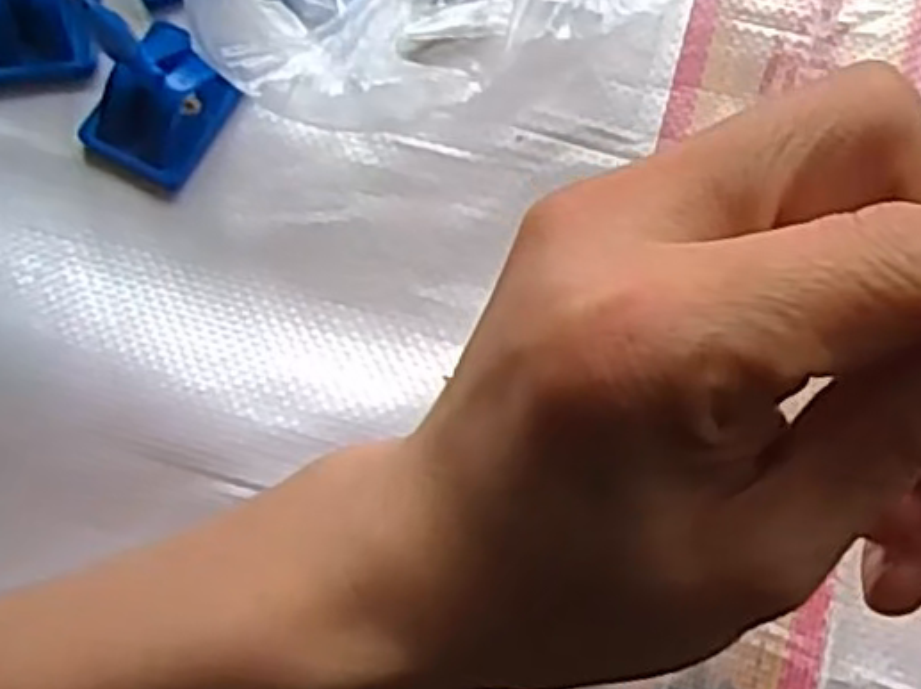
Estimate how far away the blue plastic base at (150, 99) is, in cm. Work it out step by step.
Edges: (186, 31), (98, 166)
True size ≈ 4.6 cm
Size in the image = √((186 - 98)² + (166 - 31)²) = 161 px
Focal length ≈ 1170 px
Depth = focal length × true size / size in the image = 1170 × 4.6 / 161 = 33.4 cm
